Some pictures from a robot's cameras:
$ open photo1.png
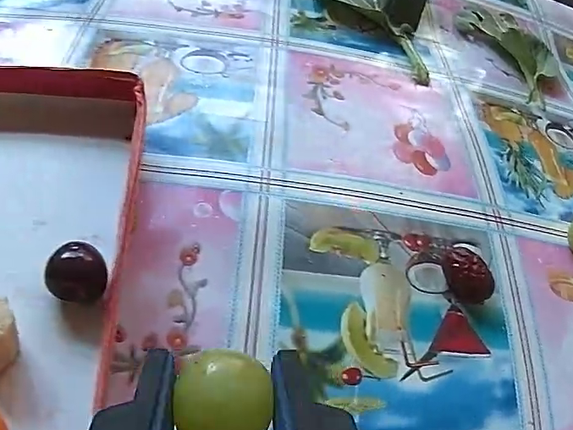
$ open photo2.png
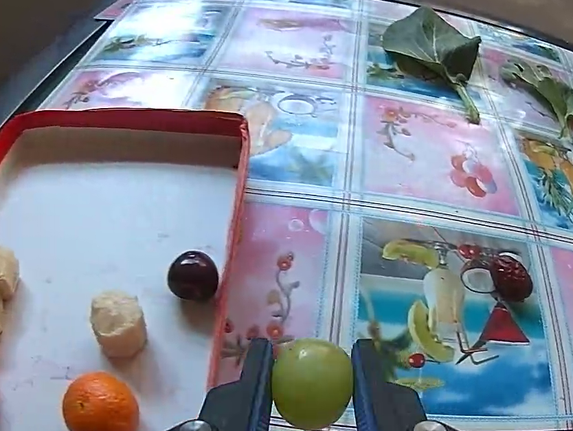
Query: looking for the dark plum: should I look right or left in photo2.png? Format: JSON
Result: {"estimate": "left"}
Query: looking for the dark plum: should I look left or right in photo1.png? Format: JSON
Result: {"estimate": "left"}
